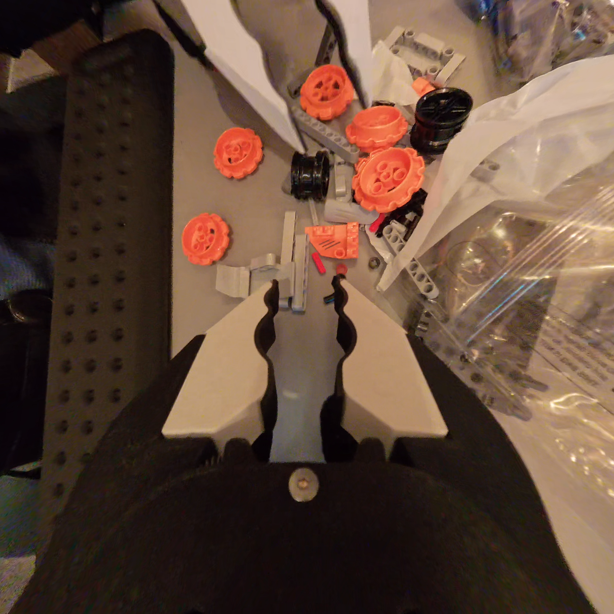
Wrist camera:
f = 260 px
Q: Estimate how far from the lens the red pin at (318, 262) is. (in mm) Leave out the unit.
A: 181
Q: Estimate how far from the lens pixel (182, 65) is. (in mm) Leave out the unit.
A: 232
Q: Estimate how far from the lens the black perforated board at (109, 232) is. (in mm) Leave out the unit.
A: 201
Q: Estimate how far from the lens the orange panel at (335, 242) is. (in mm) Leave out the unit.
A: 182
